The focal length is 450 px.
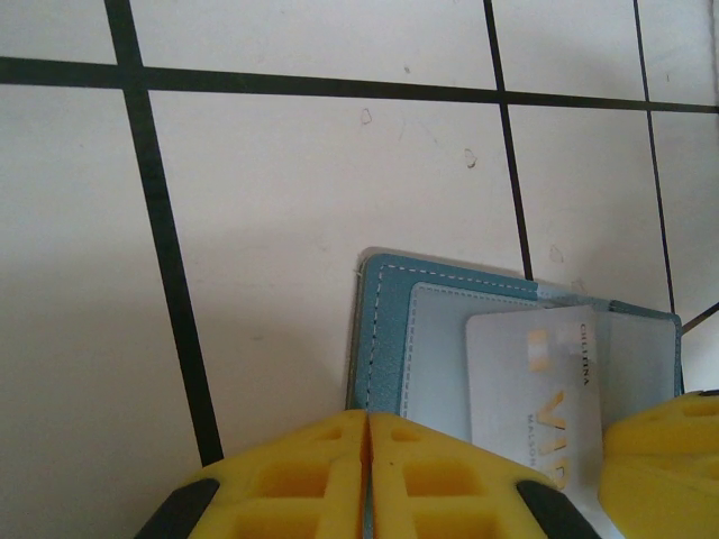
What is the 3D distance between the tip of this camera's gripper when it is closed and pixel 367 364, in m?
0.01

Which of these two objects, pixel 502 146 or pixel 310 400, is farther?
pixel 502 146

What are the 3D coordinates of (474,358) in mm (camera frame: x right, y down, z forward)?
(29, 22, 111)

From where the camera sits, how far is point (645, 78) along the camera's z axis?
186mm

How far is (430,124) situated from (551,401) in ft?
0.27

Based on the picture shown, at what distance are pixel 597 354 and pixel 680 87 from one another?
0.486ft

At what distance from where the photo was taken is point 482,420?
0.363ft

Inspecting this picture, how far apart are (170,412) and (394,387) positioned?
46 mm

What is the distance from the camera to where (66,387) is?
0.07 metres

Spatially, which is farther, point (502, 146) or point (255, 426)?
point (502, 146)

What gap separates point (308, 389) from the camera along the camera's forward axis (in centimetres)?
9.0

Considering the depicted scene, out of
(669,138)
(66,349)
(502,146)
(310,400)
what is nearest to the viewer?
(66,349)

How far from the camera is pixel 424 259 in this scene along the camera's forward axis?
11.0 cm

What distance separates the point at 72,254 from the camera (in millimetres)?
68

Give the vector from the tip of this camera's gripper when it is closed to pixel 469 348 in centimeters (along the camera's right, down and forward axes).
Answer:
(2.6, -1.5, 1.6)

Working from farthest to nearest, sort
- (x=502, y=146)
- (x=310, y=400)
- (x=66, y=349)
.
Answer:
(x=502, y=146) → (x=310, y=400) → (x=66, y=349)

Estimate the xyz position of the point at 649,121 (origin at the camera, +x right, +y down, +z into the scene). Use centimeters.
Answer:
(12.4, -6.4, 18.6)

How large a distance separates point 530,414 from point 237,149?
98 millimetres

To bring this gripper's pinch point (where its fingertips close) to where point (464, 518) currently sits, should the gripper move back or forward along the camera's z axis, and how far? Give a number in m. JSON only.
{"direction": "back", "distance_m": 0.035}

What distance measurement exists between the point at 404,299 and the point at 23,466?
0.242ft

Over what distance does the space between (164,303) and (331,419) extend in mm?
37

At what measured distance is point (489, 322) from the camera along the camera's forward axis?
11.4cm

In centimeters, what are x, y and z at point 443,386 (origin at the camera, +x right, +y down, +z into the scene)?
(2.0, 2.7, 10.6)

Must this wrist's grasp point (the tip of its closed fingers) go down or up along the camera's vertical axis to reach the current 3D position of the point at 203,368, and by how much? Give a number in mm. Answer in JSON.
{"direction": "up", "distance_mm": 17}

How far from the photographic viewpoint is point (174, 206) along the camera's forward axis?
77 mm

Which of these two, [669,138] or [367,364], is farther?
[669,138]

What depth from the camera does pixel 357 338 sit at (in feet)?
0.31
